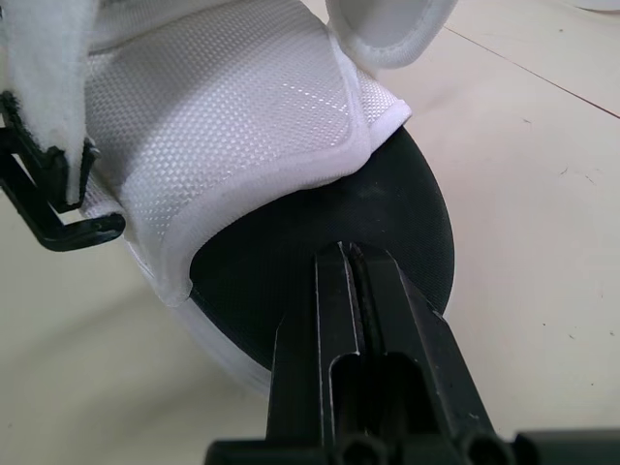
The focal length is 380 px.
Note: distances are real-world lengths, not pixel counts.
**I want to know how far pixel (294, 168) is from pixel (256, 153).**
9 millimeters

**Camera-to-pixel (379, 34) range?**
110 millimeters

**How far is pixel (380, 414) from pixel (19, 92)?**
82 millimeters

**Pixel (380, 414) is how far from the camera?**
61 millimeters

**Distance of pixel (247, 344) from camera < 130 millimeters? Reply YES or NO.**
YES

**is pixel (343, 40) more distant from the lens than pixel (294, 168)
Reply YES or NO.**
YES

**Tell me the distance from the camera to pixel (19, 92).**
65 millimeters

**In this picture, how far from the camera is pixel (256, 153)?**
79 millimeters

